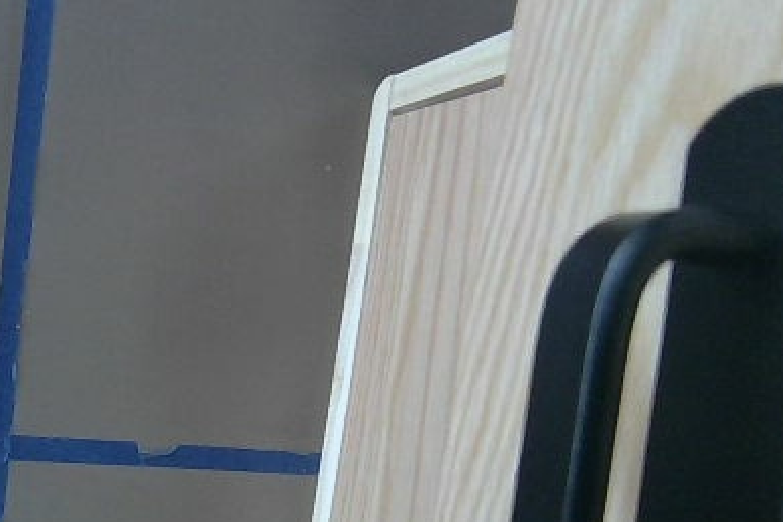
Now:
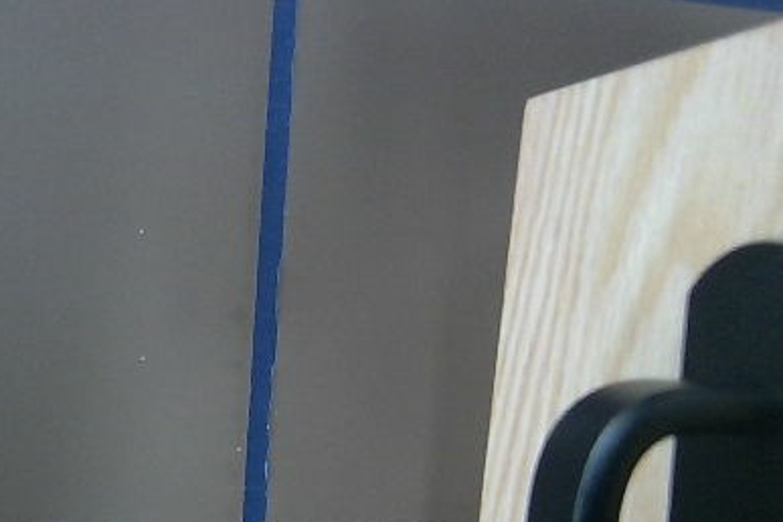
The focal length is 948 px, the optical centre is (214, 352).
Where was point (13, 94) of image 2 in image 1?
out of view
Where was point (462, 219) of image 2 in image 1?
[238, 123]
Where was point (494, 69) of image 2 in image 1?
out of view
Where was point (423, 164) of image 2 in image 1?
[199, 61]
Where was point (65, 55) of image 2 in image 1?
out of view
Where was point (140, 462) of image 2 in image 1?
out of view
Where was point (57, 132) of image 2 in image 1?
out of view
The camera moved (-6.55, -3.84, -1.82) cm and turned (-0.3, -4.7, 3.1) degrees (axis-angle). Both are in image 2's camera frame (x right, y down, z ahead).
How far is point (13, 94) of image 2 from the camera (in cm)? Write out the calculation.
In image 1: out of view, so can't triangulate
Estimated depth ≈ 34.4 cm
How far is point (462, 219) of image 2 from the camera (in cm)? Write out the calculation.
In image 1: (238, 123)
Lens distortion: small
Corrected for the turn = (238, 123) rotated by (0.3, 4.7, -3.1) degrees = (304, 114)
Parallax in x = 304 - 462 = -158 px
Pixels from centre = 304 - 214 = 90 px
Depth = (focal length * move right - pixels from centre * move ahead) / parallax = (948 * (-6.55) - 90 * (-1.82)) / (-158) = (-6209.4 - (-163.8)) / (-158) = -6045.6 / (-158) = 38.3 cm
